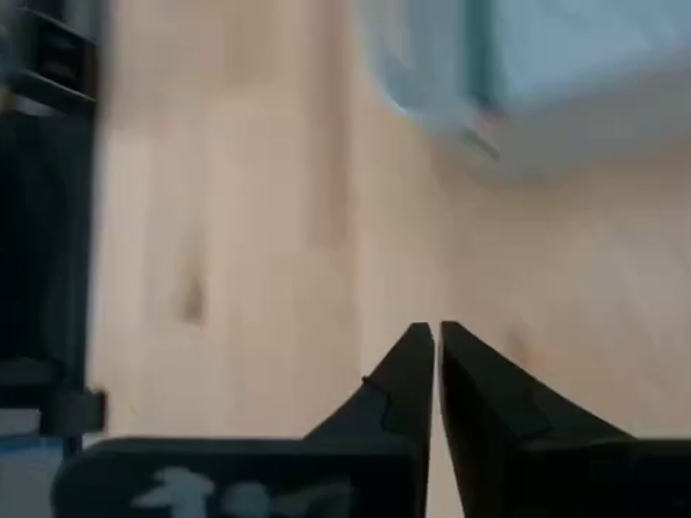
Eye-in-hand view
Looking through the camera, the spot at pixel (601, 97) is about 181 millimeters away.
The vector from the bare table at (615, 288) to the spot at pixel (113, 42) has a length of 349 millimeters.
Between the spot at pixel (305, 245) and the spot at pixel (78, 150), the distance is 196 millimeters.
